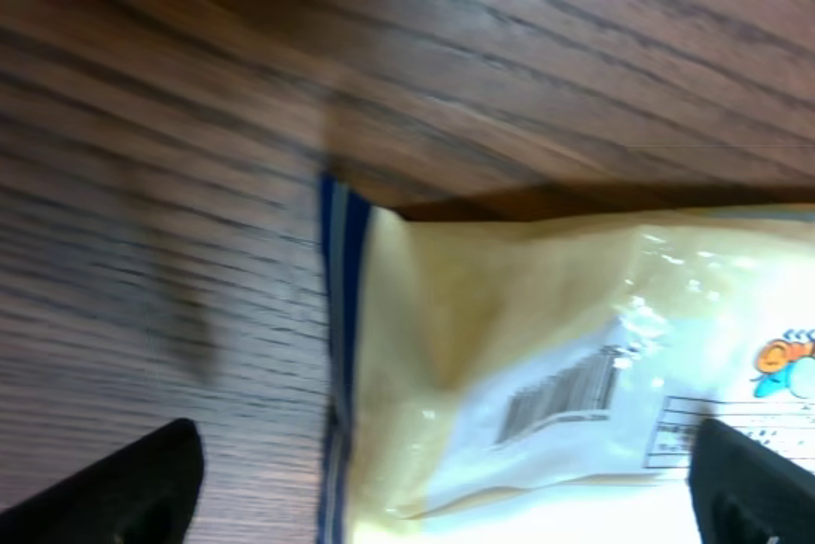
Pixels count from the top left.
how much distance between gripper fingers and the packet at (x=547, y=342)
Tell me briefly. From the fingertips, the distance to the packet at (x=547, y=342) comes to 3.2 cm.
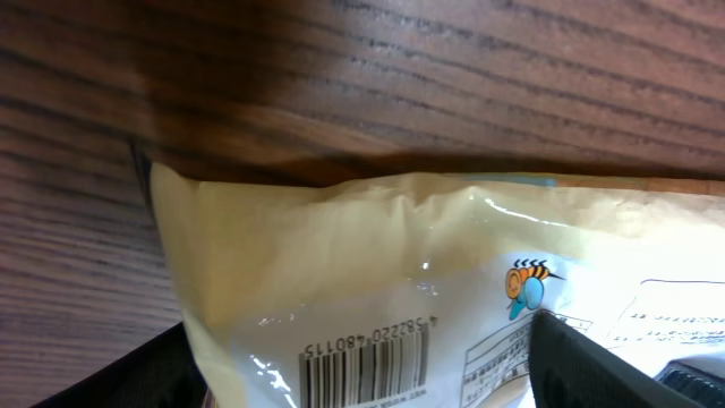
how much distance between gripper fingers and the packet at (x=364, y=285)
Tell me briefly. From the fingertips, the distance to the packet at (x=364, y=285) comes to 2.4 cm.
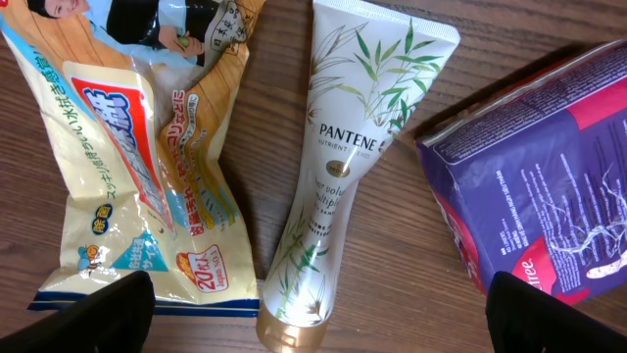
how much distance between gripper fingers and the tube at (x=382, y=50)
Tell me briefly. From the fingertips, the distance to the tube at (x=382, y=50) comes to 12.2 cm.
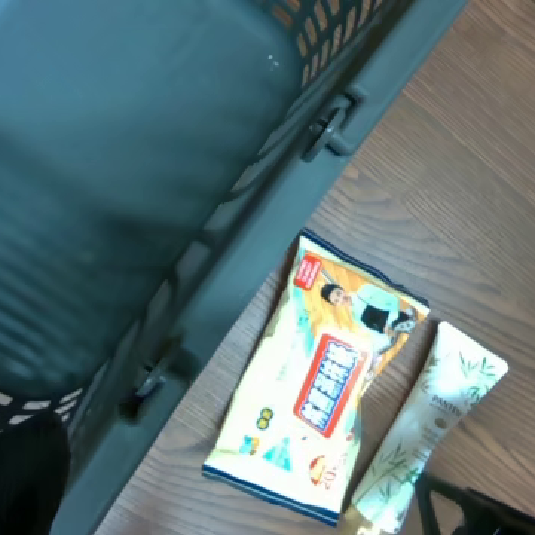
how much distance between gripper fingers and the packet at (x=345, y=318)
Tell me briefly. From the fingertips, the distance to the packet at (x=345, y=318) comes to 30.7 cm.
